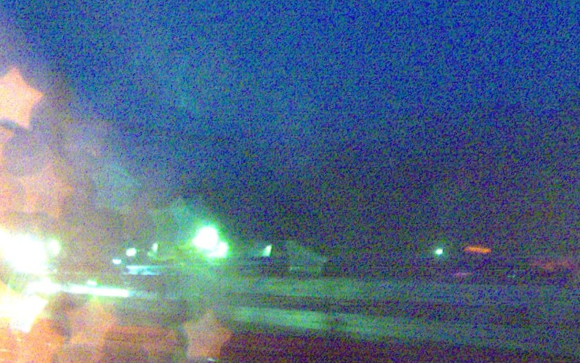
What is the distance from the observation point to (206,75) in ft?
6.91

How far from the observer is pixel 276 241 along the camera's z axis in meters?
29.6

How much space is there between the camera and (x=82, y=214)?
3992 cm

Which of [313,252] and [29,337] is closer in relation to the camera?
[29,337]

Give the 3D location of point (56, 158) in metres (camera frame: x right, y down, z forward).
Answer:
(-6.37, -0.62, 19.46)

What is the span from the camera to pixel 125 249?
3870 centimetres

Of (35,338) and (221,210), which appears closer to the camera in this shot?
(35,338)

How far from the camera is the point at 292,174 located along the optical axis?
28926 millimetres

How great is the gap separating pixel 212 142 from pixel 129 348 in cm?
1593

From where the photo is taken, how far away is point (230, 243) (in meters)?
50.8

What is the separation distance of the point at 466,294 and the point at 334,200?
1578 cm

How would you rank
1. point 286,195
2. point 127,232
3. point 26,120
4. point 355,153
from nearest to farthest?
point 26,120 < point 355,153 < point 286,195 < point 127,232

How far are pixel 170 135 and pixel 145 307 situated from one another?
45.9 metres

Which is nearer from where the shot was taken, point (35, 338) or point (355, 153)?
point (35, 338)

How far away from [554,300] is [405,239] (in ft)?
35.9

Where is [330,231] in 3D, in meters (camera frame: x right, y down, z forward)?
(1.63, 2.04, 30.31)

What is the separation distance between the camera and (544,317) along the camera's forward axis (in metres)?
36.2

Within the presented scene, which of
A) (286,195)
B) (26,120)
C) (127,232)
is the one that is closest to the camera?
(26,120)

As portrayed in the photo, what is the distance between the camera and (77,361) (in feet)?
33.7

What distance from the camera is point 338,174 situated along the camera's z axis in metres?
30.1

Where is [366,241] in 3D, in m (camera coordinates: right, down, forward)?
(2.93, 2.29, 28.27)

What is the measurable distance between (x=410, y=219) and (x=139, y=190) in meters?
12.1

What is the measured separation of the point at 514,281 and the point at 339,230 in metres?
18.5
